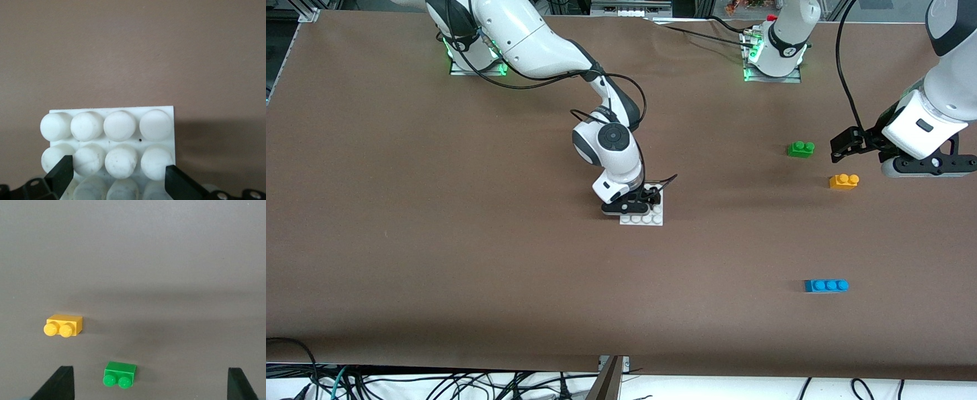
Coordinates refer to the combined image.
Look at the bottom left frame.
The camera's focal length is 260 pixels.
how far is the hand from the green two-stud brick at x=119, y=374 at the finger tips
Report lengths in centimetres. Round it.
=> 42 cm, roughly.
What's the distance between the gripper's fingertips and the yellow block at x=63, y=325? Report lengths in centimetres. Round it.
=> The gap is 42 cm.
